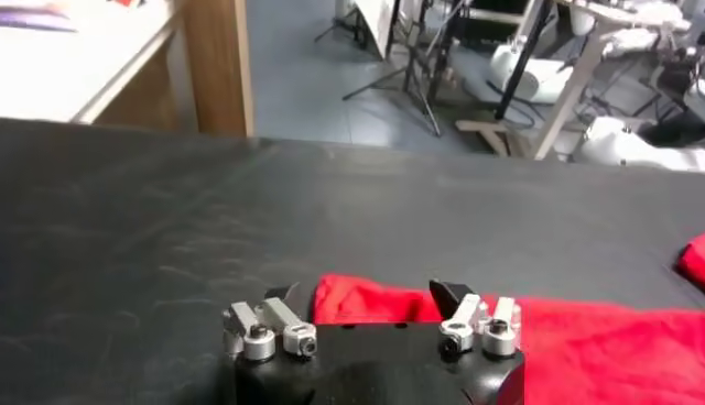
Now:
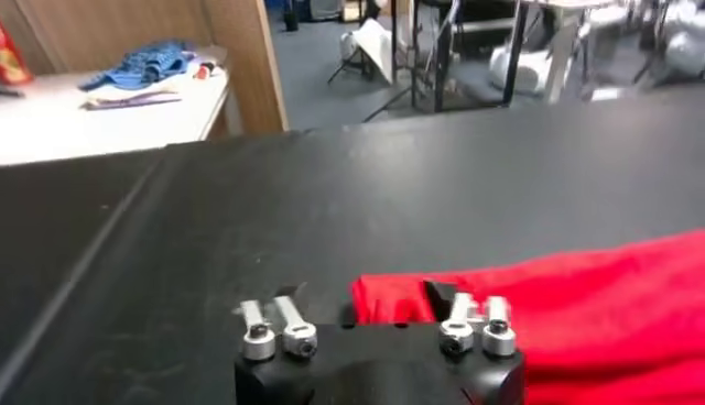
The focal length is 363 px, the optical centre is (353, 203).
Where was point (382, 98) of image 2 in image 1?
[372, 73]
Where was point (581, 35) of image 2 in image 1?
[603, 54]
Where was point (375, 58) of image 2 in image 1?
[371, 26]
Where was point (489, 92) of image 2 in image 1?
[486, 92]
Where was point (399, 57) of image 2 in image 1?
[396, 30]
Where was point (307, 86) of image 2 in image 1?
[291, 40]
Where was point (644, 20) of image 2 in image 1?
[687, 55]
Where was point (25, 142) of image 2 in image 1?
out of view
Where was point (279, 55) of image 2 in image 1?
out of view
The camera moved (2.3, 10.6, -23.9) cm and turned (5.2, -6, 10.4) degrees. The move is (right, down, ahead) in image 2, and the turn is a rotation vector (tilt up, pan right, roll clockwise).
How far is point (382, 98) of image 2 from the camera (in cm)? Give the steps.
Match in image 1: (372, 73)
Lens distortion: small
Without the rotation = (372, 73) rotated by (-5.2, 6, -10.4) degrees = (389, 103)
Parallax in x = 389 - 382 = 7 px, too small to triangulate
Estimated depth: about 285.9 cm
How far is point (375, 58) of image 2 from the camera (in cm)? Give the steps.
Match in image 1: (371, 26)
Lens distortion: small
Without the rotation = (371, 26) rotated by (-5.2, 6, -10.4) degrees = (379, 60)
Parallax in x = 379 - 375 = 4 px, too small to triangulate
Estimated depth: about 298.4 cm
